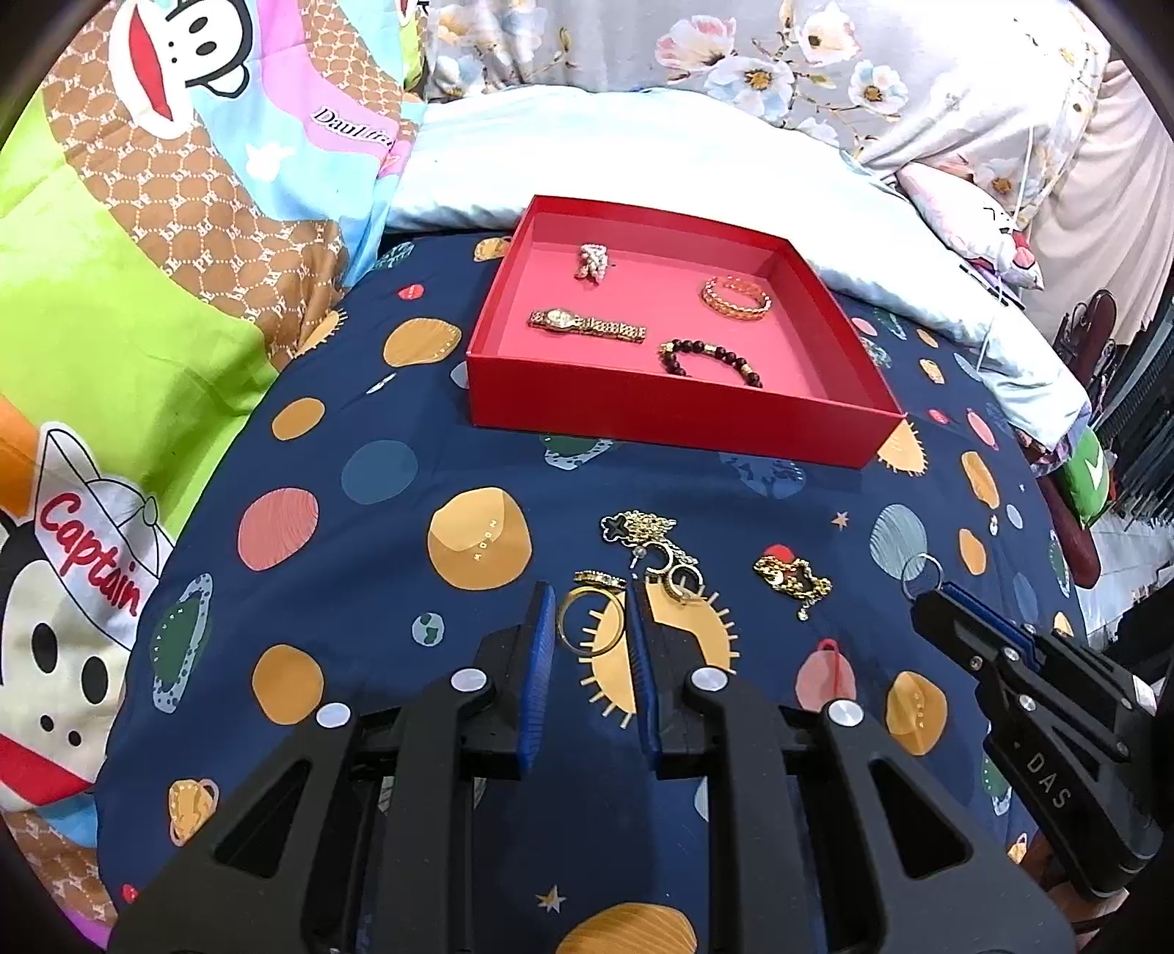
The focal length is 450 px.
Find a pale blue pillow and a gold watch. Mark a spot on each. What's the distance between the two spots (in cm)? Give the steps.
Pale blue pillow: pixel (661, 155), depth ≈ 52.7 cm
Gold watch: pixel (588, 323), depth ≈ 29.0 cm
Offset across the image ≈ 37.8 cm
Depth offset = 52.7 - 29.0 = 23.7 cm
Distance = sqrt(offset across the image^2 + depth offset^2) = sqrt(37.8^2 + 23.7^2) = 44.6 cm
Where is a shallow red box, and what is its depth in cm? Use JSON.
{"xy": [683, 426], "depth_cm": 22.6}
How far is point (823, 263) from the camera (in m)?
0.378
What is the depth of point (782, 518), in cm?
22.0
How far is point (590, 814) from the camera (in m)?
0.134
